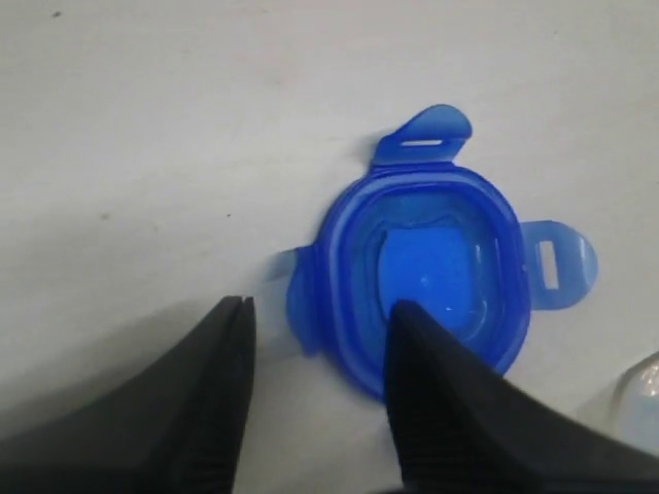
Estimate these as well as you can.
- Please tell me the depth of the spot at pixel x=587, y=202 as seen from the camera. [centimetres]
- 22.1 cm.
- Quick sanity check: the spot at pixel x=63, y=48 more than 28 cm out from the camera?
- No.
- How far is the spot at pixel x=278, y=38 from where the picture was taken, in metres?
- 0.180 m.
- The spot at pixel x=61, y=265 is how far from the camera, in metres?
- 0.149 m.
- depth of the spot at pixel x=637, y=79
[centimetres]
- 24.1 cm.
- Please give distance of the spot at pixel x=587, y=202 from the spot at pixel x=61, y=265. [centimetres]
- 20.5 cm.
